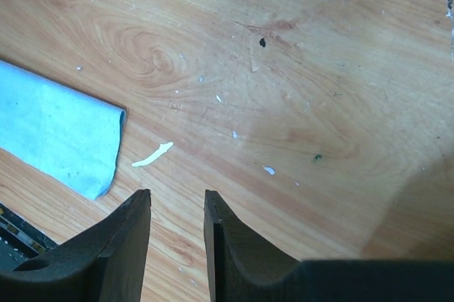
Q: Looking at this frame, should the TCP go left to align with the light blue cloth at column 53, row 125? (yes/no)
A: yes
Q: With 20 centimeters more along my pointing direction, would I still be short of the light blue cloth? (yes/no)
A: no
